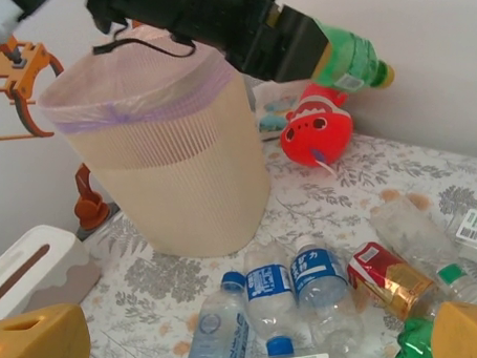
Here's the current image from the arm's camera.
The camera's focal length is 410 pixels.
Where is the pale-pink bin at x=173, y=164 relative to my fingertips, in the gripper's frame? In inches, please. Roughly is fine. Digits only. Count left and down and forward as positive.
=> (4, 6, 16)
